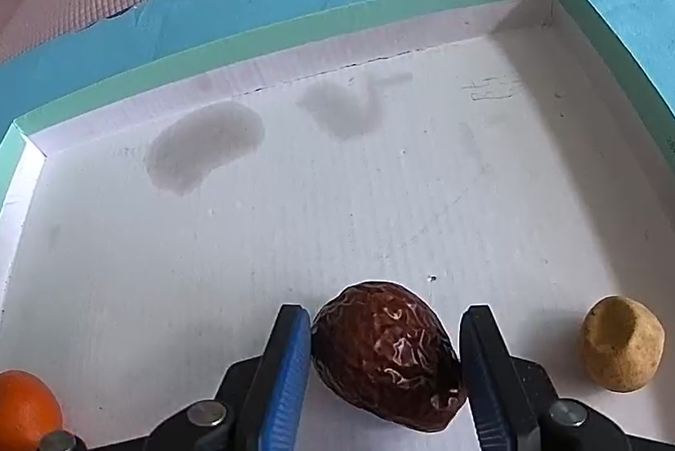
> the dark brown wrinkled fruit at [380, 346] how wide
4.4 cm
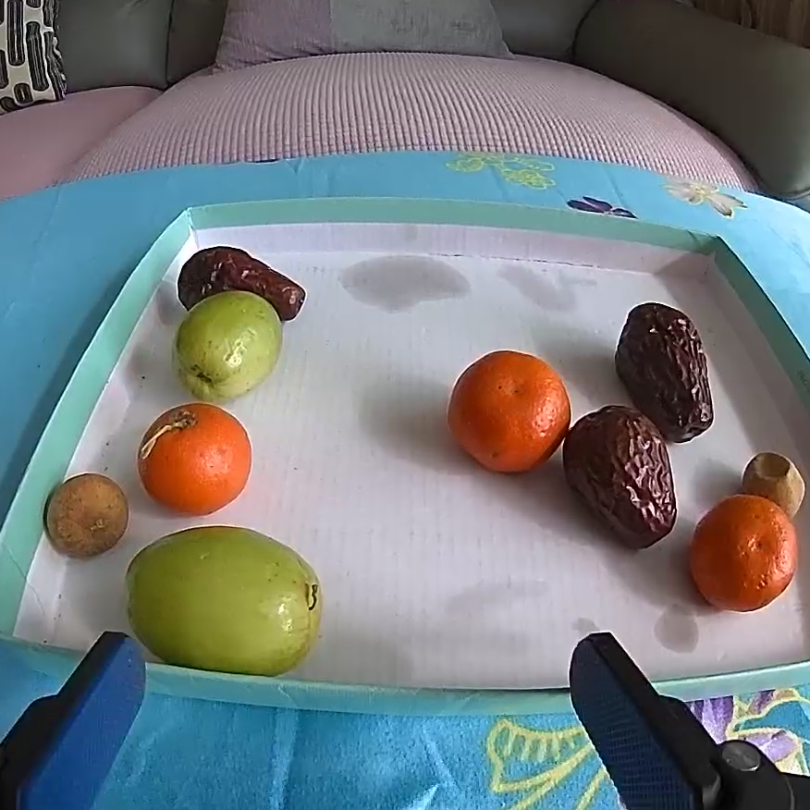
> the smaller orange fruit at [194, 450] how wide
3.4 cm
